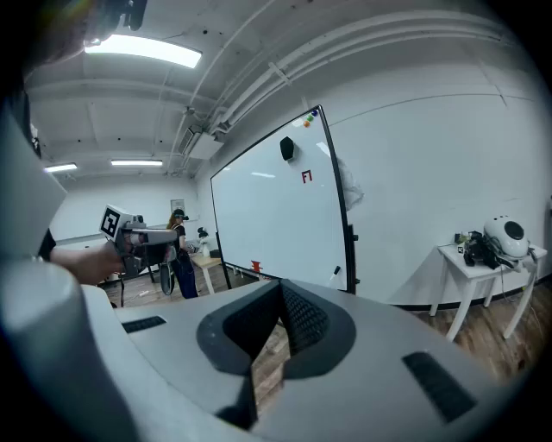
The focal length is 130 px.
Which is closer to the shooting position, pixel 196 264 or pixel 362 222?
pixel 362 222

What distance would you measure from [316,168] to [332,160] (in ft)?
0.277

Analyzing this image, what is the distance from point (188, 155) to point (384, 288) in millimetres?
4447

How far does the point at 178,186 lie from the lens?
13.315ft

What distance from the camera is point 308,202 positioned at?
616 mm

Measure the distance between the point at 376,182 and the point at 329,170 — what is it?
2.987 ft

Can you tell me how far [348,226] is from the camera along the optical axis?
1.635 feet

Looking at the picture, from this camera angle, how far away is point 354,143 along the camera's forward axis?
113.0 centimetres

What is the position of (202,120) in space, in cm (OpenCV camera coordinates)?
(-154.5, -198.4, 204.8)

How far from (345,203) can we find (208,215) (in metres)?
4.066

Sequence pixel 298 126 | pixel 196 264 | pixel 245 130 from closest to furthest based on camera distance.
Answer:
pixel 298 126
pixel 196 264
pixel 245 130

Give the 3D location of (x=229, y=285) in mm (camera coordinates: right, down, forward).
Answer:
(-542, 746, 1308)

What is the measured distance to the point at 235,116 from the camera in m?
1.743

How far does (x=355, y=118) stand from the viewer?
1.056 meters

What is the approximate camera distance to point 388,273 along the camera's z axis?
107.3 cm

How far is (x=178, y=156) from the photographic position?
10.133 feet

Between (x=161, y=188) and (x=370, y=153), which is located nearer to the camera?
(x=370, y=153)
